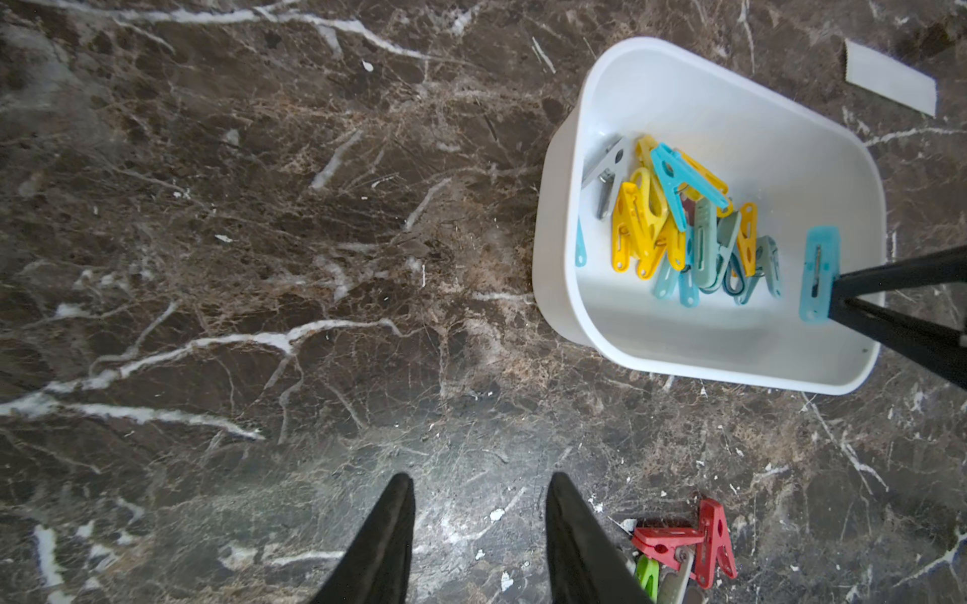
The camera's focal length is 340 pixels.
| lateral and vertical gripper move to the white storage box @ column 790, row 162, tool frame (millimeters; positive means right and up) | (+230, +62) |
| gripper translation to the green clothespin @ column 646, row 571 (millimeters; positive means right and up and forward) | (+115, -170, +66) |
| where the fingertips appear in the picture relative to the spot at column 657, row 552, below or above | above |
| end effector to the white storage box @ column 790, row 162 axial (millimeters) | 202 |
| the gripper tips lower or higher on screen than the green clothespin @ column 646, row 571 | higher |
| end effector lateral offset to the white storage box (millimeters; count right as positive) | +230 |
